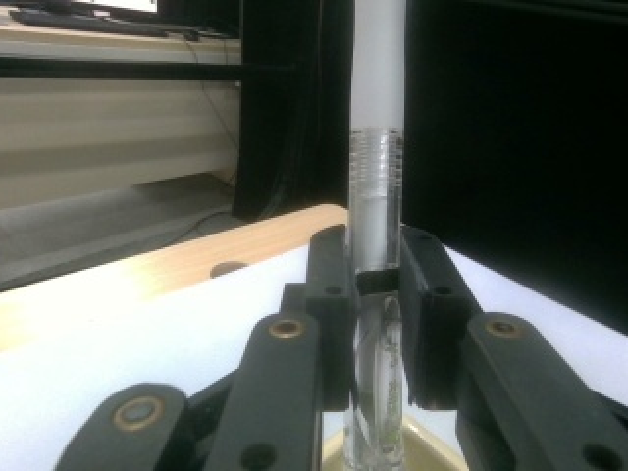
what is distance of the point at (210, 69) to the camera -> About 46.3 in from the camera.
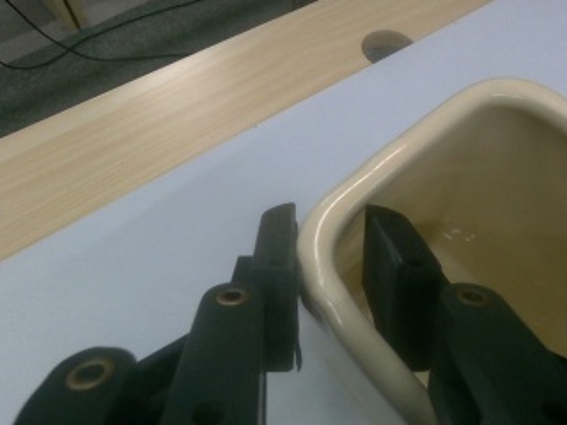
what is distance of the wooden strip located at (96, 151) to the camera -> About 10.3 in from the camera.
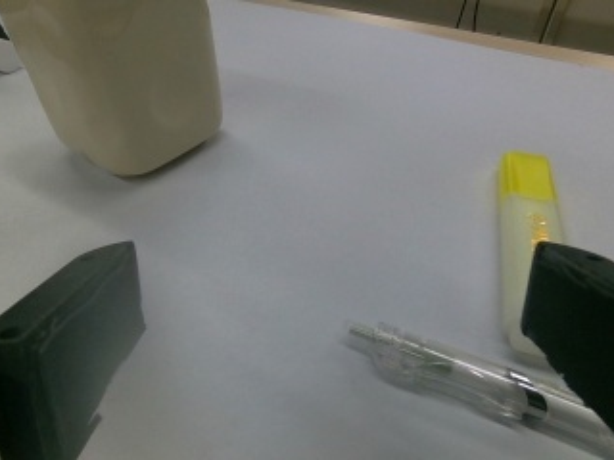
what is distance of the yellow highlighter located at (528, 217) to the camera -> About 7.2 in from the camera.
